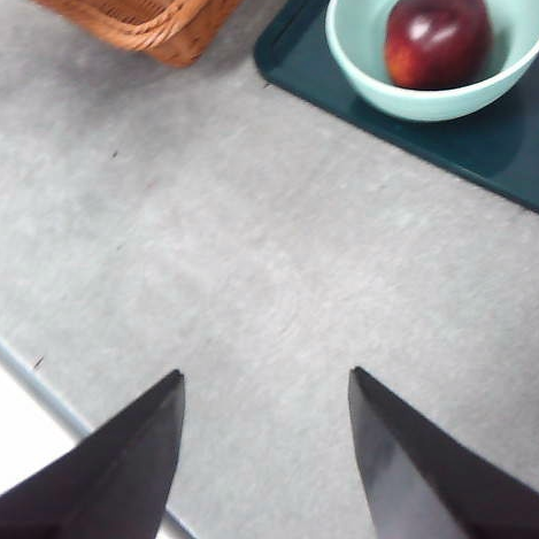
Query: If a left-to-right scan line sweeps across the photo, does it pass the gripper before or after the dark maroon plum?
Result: Before.
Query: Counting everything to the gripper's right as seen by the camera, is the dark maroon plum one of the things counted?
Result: Yes.
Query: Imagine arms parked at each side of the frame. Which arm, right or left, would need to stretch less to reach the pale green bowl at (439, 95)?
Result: Right.
